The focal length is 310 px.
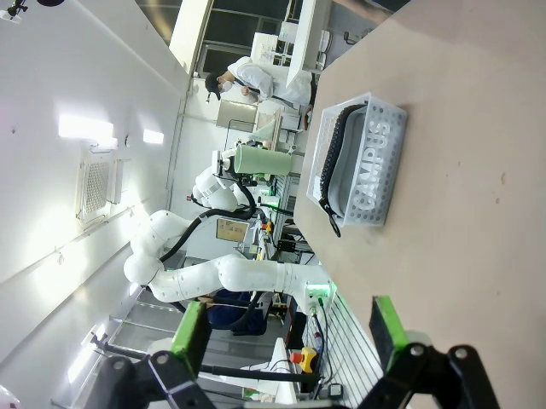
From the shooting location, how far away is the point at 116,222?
344.7cm

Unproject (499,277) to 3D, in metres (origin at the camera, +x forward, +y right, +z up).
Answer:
(0.229, 0.211, -0.062)

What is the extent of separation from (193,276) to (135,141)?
10.821 ft

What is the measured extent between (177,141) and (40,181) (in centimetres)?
347.1

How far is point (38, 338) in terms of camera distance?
1867 millimetres

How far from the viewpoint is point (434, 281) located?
0.330m

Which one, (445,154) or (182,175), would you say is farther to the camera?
(182,175)

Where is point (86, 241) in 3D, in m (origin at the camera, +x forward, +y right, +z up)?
(2.693, -1.870, -0.309)

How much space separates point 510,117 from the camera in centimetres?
23.3

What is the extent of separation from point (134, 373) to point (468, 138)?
1.220 feet

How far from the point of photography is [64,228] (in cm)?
225.7

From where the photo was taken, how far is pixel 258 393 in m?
1.147

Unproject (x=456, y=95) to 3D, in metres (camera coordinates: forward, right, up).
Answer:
(0.324, 0.232, 0.147)

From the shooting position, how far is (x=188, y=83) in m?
5.319

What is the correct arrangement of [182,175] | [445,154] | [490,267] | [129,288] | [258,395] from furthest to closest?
[182,175] → [129,288] → [258,395] → [445,154] → [490,267]

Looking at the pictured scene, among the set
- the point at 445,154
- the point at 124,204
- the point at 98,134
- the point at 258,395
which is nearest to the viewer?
the point at 445,154

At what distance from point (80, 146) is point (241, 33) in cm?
440.7

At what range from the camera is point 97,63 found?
230.3cm

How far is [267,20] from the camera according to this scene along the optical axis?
5390 millimetres

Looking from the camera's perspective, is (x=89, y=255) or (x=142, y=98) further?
(x=142, y=98)

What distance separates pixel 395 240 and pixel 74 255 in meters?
2.918

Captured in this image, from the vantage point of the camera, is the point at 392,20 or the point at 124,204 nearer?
the point at 392,20

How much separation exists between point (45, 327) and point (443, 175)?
2.901m
